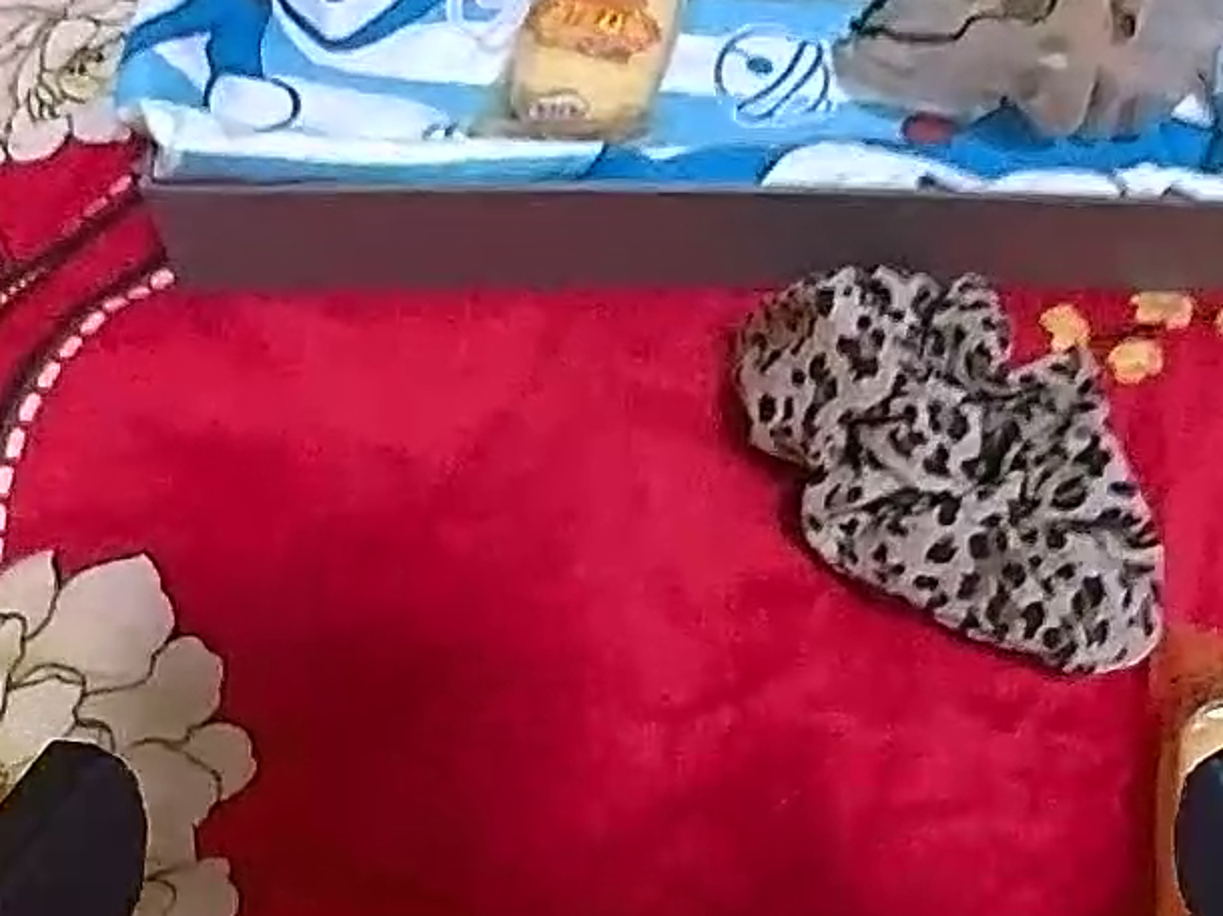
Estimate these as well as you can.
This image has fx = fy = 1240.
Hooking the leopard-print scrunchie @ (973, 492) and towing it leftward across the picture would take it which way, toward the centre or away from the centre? toward the centre
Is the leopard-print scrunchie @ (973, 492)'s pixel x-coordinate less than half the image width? no
